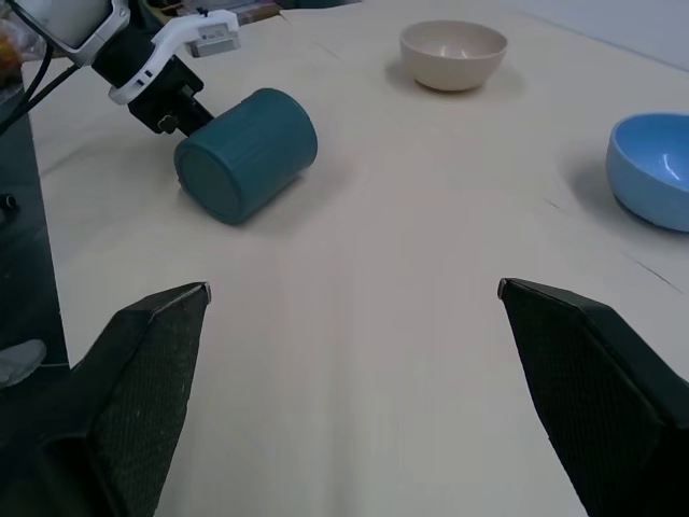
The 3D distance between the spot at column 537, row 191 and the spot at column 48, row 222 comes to 16.9 in.
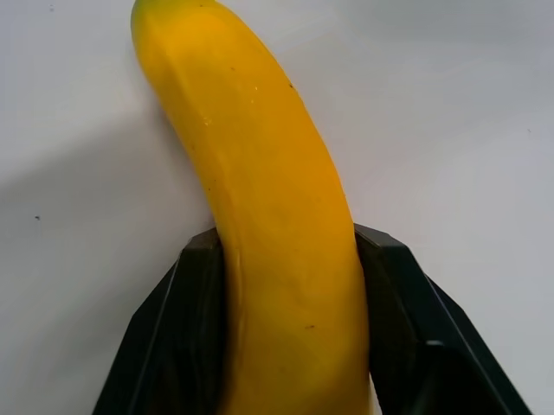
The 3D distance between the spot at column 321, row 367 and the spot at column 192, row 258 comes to 1.3 in.
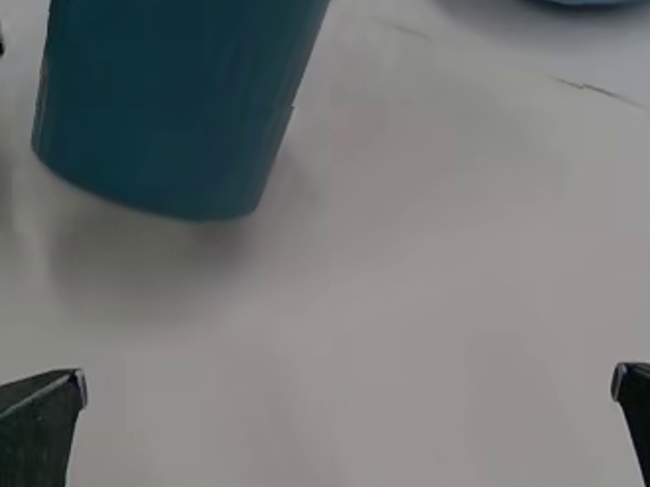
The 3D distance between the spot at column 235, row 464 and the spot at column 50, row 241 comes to 4.7 in.
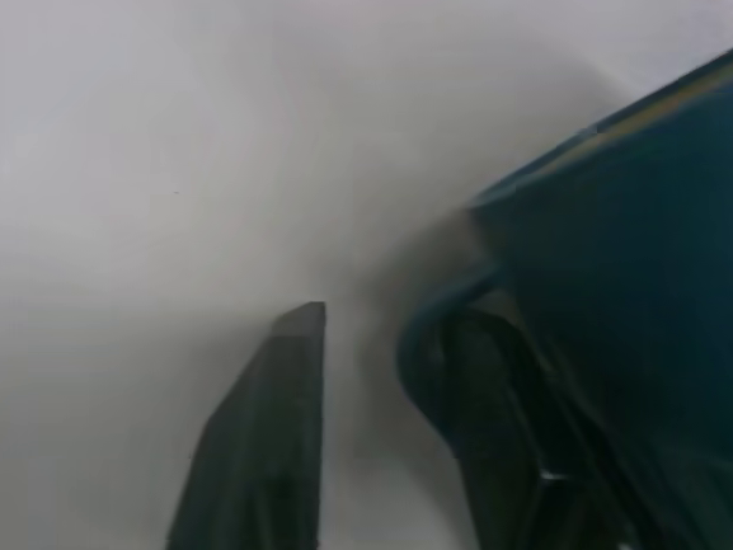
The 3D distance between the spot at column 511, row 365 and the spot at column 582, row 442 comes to 0.5 in.
